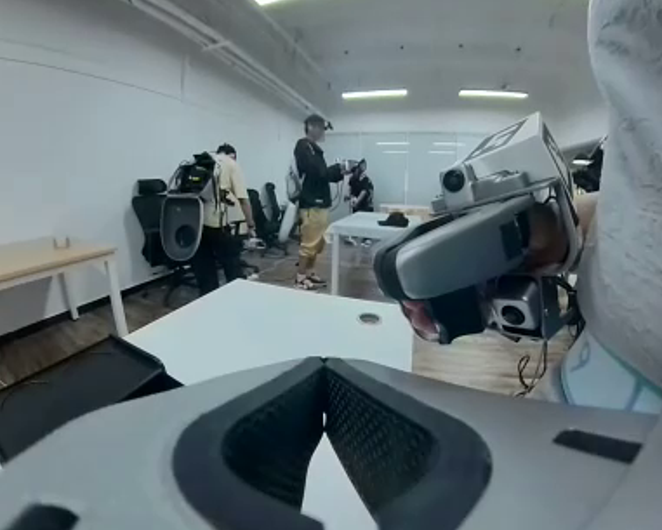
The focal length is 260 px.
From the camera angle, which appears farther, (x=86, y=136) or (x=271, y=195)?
(x=271, y=195)

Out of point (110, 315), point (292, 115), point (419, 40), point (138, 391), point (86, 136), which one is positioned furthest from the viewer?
point (292, 115)

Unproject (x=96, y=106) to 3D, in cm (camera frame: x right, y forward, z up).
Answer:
(-208.8, 156.8, 134.3)

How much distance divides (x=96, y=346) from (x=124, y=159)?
2625mm

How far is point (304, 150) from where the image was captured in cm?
236.3

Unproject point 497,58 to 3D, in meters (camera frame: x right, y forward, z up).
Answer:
(3.215, 3.568, 3.762)

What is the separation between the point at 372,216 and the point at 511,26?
3.991 metres

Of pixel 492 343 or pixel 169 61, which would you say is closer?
pixel 492 343

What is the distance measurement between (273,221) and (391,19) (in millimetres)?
3941

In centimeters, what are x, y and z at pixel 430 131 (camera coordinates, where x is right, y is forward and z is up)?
(227.0, 525.8, 296.3)

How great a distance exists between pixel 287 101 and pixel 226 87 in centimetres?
172.6

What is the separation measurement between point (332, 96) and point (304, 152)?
4403 mm

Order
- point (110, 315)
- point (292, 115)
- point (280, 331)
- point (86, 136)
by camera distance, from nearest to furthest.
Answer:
point (280, 331), point (86, 136), point (110, 315), point (292, 115)

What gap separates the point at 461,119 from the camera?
500.0 centimetres

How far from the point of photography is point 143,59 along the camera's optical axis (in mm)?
1826

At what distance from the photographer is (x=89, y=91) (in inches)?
57.11

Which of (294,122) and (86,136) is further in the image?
(294,122)

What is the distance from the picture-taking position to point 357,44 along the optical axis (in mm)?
3807

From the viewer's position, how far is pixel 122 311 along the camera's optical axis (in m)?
1.513

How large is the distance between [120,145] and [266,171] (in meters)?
2.828

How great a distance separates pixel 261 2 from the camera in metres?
1.609

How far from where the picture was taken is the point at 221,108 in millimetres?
3161

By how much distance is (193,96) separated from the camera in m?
2.631
